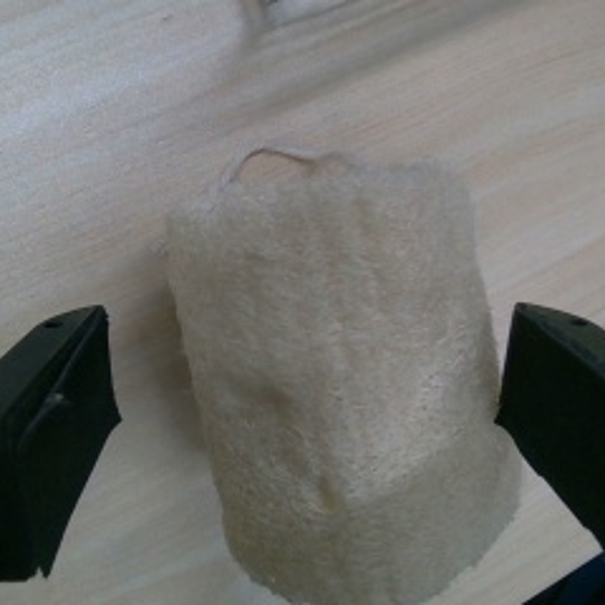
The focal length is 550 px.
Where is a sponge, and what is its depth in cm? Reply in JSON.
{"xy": [344, 379], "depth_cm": 9.1}
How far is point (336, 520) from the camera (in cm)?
9.4
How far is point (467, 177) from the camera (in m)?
0.158
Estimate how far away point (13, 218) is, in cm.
12.8
